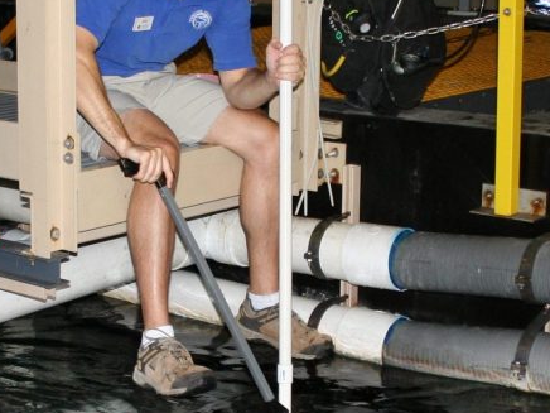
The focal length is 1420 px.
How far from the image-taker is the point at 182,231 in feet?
14.8

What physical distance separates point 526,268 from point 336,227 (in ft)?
2.78

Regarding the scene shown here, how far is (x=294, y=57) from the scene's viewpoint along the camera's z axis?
431 centimetres

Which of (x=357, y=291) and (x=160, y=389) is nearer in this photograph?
(x=160, y=389)

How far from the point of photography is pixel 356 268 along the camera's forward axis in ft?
17.7

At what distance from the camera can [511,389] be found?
4.99 m

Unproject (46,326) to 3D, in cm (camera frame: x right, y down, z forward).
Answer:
(-94, 49, 580)

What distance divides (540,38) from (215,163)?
331cm

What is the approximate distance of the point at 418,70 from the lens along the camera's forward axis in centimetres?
555

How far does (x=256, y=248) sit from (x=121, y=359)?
0.69 m

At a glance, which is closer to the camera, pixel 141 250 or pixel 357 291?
pixel 141 250

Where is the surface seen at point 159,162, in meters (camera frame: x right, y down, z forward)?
(-0.35, -0.14, 4.36)

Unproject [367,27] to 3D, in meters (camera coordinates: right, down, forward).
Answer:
(0.36, -0.69, 5.56)

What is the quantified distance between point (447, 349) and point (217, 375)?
0.84 meters

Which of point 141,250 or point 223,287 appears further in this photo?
point 223,287

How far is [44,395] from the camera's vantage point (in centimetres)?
493

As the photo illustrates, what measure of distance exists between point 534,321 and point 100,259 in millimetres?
1597

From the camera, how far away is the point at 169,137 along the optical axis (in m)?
4.76

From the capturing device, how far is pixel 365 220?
18.9 feet

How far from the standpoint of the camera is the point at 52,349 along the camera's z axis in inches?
216

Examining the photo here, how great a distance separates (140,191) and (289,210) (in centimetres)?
70
